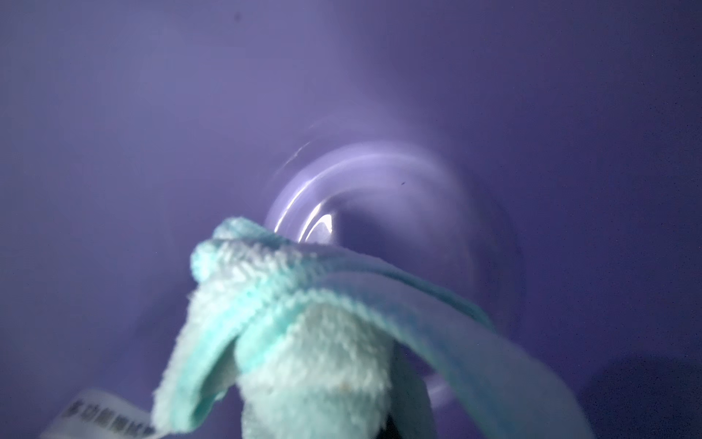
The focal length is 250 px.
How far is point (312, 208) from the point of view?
0.176 m

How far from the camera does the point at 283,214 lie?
176mm

